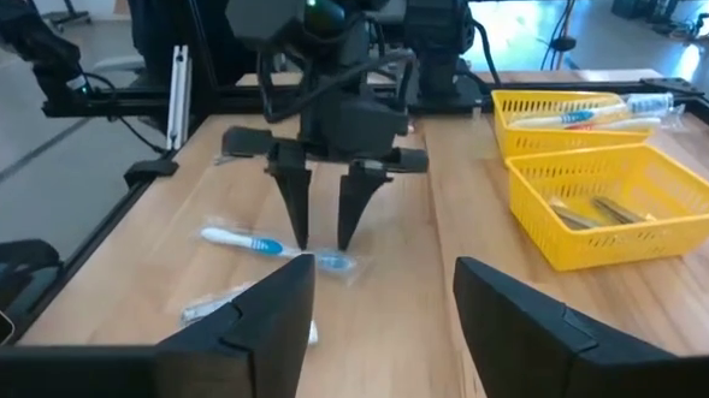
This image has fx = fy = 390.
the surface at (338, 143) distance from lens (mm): 287
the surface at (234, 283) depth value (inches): 13.3
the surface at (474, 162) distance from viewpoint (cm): 47.5
